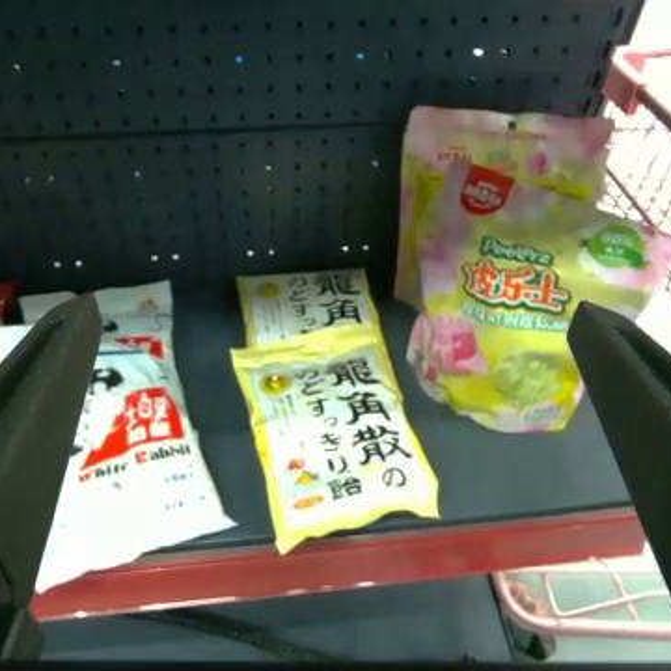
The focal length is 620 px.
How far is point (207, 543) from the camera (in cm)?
43.4
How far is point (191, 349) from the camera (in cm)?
56.0
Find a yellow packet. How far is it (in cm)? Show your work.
Pixel: (345, 468)
Edge pixels: (258, 452), (405, 417)
Span in the image = √((405 - 258)² + (452 - 417)²) = 151 px
Real span ≈ 11.9 cm
Depth = focal length · real span / span in the image = 620 · 11.9 / 151 = 48.9 cm
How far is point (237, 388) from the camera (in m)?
0.53
